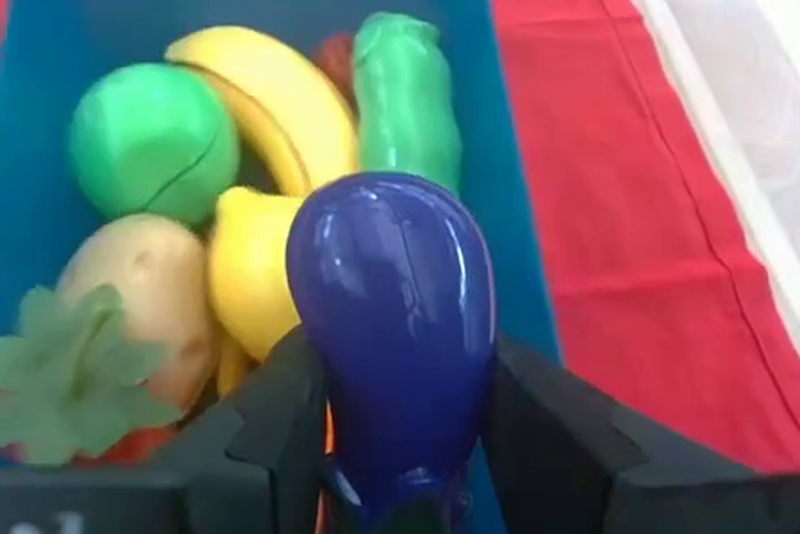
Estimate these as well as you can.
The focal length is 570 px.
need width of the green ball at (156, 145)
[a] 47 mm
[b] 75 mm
[a] 47 mm

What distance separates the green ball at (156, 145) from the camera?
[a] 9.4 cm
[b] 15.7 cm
[b] 15.7 cm

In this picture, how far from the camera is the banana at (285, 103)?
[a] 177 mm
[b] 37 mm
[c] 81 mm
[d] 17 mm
[a] 177 mm

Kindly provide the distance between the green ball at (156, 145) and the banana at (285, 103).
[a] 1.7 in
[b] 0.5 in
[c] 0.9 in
[a] 1.7 in

